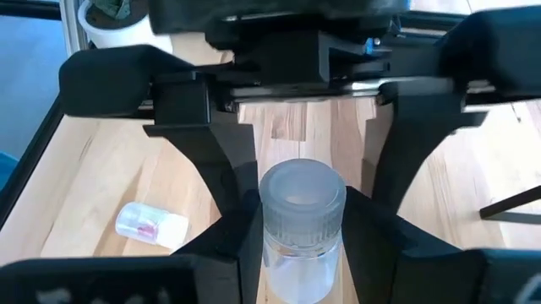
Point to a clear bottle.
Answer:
[302,221]

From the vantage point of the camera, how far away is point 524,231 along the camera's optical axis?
30.4 cm

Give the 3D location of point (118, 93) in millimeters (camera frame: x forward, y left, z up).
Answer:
(91, 53, 20)

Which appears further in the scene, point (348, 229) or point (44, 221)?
point (44, 221)

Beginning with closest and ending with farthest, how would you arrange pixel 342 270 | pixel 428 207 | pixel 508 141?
pixel 342 270
pixel 428 207
pixel 508 141

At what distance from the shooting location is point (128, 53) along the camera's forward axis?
0.306 feet

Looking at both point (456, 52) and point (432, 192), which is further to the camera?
point (432, 192)

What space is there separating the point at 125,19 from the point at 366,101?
332 millimetres

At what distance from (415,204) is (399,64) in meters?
0.257

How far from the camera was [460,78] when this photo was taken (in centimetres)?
10.0

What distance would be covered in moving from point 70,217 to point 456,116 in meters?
0.361

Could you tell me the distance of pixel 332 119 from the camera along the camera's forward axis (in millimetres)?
368

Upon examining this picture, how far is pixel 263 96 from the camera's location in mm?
115

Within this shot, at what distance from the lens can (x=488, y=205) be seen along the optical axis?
0.317m

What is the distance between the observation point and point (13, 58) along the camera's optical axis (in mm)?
404

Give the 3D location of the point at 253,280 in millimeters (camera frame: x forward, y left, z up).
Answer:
(83, 7, -39)

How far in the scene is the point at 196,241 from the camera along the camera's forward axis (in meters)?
0.065

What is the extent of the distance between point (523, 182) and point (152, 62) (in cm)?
42.4
